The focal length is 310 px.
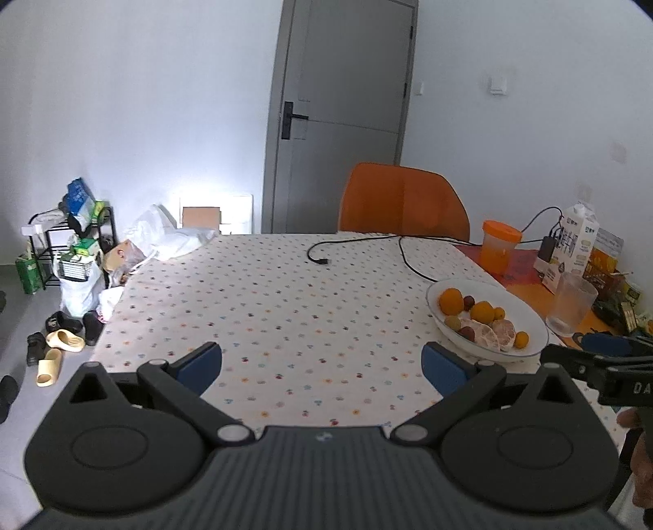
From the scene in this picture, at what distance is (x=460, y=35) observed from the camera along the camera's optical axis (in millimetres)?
1115

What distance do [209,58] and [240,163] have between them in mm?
692

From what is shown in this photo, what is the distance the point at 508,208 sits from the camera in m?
1.069

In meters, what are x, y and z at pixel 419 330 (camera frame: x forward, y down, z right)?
(0.411, 0.082, 0.136)

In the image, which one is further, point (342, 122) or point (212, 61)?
point (342, 122)

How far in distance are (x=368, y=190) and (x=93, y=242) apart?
1.509 metres

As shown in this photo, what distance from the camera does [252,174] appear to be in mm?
1734

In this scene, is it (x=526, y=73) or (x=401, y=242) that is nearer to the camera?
(x=401, y=242)

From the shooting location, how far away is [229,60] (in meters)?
1.360

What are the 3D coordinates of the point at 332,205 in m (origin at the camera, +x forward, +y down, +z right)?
(1.939, -0.433, 0.060)

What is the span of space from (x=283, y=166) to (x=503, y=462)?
6.088 feet

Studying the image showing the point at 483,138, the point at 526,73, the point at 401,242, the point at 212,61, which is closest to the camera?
the point at 401,242

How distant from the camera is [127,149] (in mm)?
1428

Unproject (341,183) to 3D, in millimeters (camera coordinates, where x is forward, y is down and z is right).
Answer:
(1885, -570, 114)

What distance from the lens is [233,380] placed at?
0.970 ft

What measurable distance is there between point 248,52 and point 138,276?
1.574m

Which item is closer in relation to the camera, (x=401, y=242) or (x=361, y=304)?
(x=361, y=304)

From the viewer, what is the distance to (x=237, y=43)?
1.319 meters

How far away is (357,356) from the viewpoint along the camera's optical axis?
13.82 inches

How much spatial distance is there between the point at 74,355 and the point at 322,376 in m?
1.531

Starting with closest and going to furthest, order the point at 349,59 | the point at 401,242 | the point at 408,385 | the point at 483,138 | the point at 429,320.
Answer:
the point at 408,385
the point at 429,320
the point at 401,242
the point at 483,138
the point at 349,59

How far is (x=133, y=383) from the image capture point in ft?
0.263

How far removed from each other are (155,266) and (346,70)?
5.497ft
